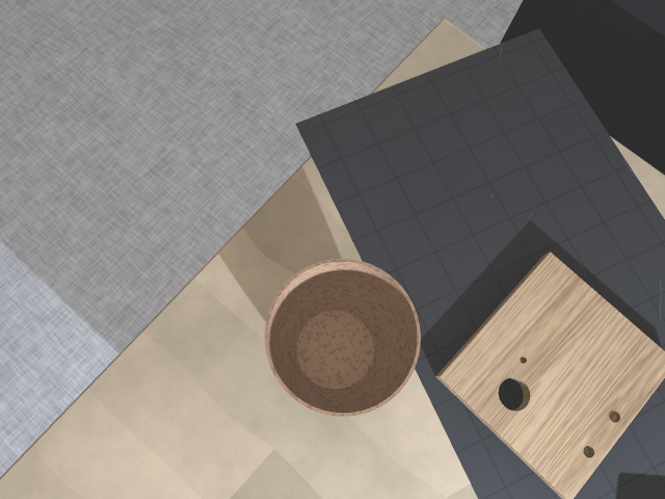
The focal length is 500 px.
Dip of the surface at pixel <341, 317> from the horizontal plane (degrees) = 1
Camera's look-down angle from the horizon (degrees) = 74
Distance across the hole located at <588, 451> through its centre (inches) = 0.3
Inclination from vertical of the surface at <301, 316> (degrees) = 14
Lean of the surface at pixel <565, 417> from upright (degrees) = 90
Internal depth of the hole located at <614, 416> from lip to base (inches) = 0.2
